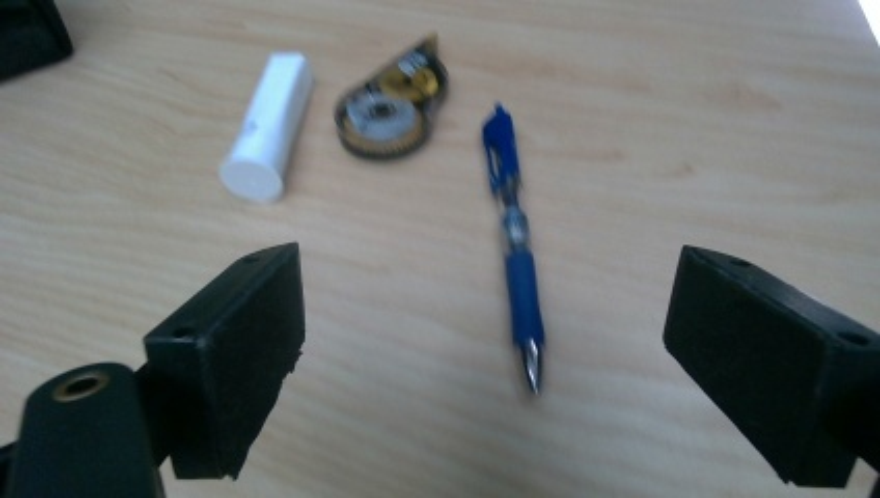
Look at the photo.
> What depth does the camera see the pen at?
about 17.0 centimetres
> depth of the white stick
about 20.7 centimetres
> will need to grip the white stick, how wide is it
about 2.4 centimetres
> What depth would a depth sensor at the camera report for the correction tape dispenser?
about 22.8 centimetres
